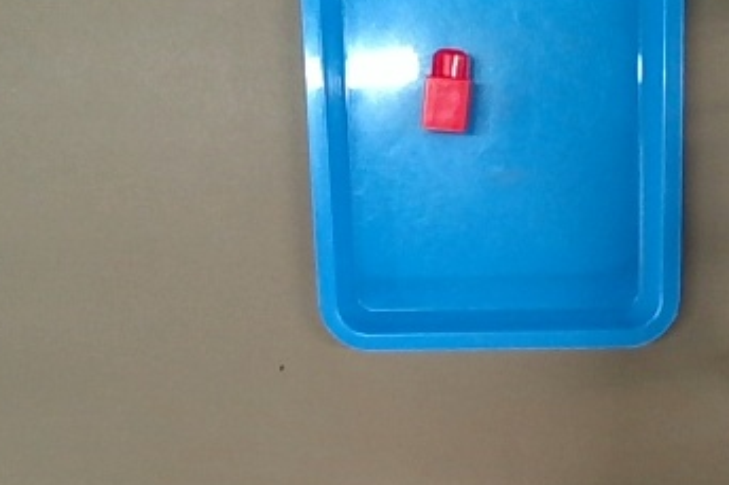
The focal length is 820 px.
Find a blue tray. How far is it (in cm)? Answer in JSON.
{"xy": [524, 229], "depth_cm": 61.9}
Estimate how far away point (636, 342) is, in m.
0.602
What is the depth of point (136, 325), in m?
0.649
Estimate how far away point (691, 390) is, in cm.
63.4
